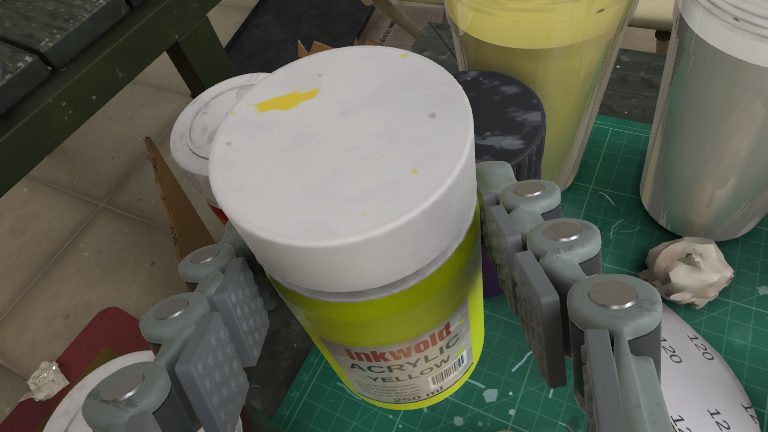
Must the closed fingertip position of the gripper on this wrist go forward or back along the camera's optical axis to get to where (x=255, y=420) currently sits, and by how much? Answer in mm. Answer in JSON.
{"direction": "forward", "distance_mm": 53}

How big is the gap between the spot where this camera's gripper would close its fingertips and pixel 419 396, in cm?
6.1

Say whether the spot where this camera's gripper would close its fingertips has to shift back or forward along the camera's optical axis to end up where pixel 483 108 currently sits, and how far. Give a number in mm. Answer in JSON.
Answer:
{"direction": "forward", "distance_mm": 67}

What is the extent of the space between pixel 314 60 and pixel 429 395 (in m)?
0.115

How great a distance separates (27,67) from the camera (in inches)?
14.32

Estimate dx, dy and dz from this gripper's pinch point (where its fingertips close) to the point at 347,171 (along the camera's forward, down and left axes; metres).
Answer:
(-0.040, -0.018, 0.005)

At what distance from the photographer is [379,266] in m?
0.109

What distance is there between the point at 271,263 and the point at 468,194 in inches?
1.82

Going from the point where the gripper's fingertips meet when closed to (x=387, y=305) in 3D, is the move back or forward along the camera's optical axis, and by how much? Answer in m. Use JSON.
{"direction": "back", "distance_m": 0.025}

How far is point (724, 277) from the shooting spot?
25.0cm

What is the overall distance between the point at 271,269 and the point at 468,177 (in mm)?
49

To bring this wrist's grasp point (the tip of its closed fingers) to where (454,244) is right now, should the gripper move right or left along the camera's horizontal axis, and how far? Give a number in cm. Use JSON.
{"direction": "right", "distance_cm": 1.9}

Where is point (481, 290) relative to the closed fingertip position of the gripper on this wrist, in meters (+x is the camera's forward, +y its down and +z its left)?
(0.014, 0.015, -0.034)

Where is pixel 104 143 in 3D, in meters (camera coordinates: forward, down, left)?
(1.086, -0.150, 0.580)

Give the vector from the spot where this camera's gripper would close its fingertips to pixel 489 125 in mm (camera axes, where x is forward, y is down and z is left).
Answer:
(61, -45, -45)

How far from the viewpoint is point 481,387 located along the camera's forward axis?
26.0cm

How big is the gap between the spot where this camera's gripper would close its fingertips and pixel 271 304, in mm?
34

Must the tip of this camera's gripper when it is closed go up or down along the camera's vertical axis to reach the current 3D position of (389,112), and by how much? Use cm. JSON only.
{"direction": "up", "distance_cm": 3.2}

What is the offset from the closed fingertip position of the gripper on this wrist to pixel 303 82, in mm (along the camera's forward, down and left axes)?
(-21, -41, 17)

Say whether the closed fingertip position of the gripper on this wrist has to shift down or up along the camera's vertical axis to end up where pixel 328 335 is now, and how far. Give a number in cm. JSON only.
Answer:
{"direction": "down", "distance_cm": 2.4}
